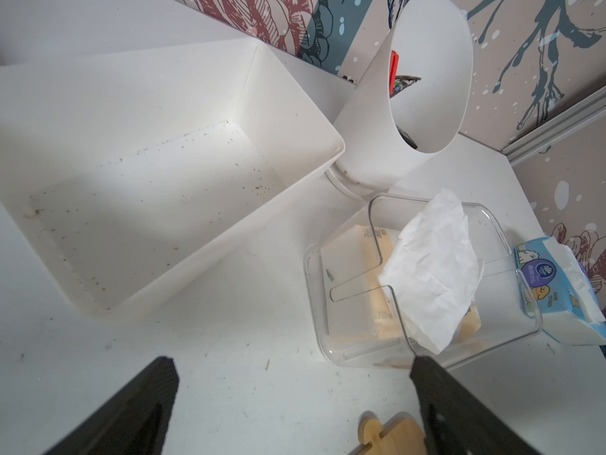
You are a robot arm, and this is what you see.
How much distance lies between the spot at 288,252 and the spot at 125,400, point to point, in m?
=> Close to 0.201 metres.
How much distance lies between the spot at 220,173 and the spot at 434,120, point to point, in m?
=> Close to 0.258 metres.
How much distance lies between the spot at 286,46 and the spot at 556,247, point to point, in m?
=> Close to 0.555 metres.
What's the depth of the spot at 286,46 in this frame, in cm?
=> 44.3 centimetres.
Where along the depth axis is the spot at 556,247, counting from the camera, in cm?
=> It's about 43.4 centimetres away.
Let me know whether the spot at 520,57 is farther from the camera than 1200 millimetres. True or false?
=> False.
